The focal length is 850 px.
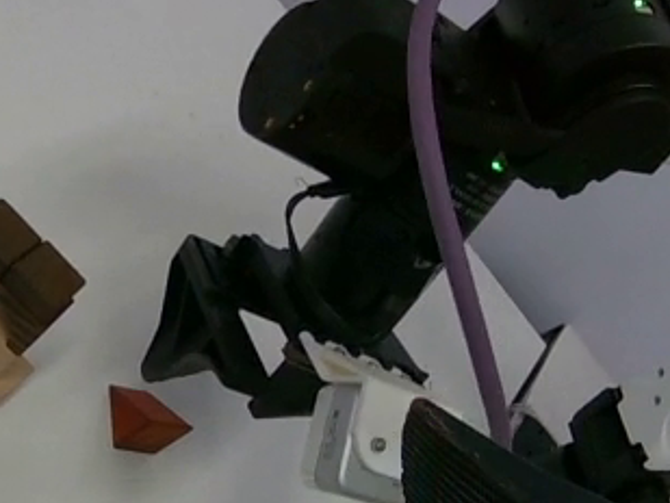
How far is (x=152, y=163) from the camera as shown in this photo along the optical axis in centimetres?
64.1

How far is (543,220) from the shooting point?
37.37 inches

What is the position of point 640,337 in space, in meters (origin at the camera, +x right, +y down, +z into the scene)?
(0.320, 0.093, 0.956)

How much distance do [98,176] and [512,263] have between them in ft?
1.746

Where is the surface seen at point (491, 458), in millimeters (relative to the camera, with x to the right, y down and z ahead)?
(20, 27, 115)

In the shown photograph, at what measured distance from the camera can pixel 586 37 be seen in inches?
12.31

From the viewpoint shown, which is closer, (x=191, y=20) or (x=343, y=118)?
(x=343, y=118)

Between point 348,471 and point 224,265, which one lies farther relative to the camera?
point 224,265

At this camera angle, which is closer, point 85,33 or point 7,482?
point 7,482

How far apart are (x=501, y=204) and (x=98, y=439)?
1.972 feet

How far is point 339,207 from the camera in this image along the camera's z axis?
380 mm

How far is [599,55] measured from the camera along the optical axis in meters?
0.306

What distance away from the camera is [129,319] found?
0.539 metres

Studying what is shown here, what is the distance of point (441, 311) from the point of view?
2.696 ft

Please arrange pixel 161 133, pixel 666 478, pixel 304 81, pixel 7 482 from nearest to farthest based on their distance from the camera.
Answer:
pixel 304 81, pixel 7 482, pixel 666 478, pixel 161 133

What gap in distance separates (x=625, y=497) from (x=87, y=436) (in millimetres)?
394

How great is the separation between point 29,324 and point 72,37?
0.333 meters

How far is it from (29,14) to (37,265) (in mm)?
314

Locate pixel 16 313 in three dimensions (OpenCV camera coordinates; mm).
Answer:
(-155, 30, 396)

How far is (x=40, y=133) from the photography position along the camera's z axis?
572mm

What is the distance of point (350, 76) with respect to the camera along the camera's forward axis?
0.309 m

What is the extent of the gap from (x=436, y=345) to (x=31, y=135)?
0.403 metres

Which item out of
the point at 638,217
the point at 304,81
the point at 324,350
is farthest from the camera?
the point at 638,217
